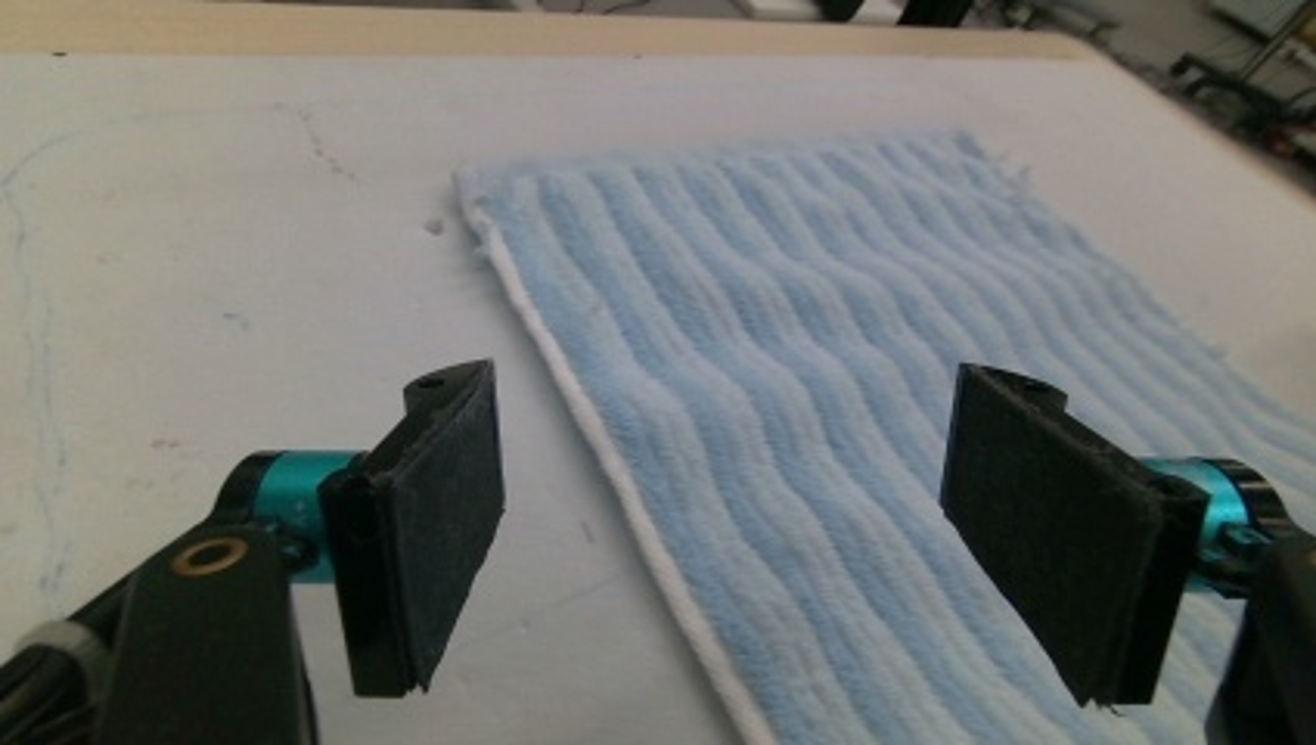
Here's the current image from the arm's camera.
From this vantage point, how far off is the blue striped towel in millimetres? 201 mm
